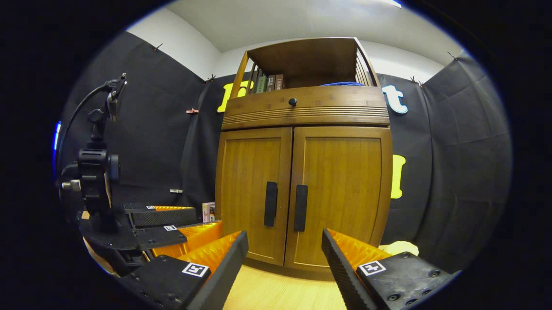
For this image, determine the depth of pixel [283, 139]. Tell me briefly.
Roughly 0.448 m from the viewpoint.
Identify the one closer to the camera: pixel [242, 247] or pixel [353, 185]. Tell me briefly.
Pixel [242, 247], it seems.
Distance from camera to pixel [319, 79] minus distance to pixel [305, 140]: what is it? Tell me briefly.
Roughly 0.397 m farther from the camera.
I want to know how far pixel [403, 194] is from the camera. Tell me briefly.
0.740 m or so.
the depth at pixel [395, 175]? Tell me briefly.
Close to 0.782 m.
Estimate the true distance between pixel [403, 194] and pixel [395, 175]. Tell me briefly.
Around 0.170 m, point to point.
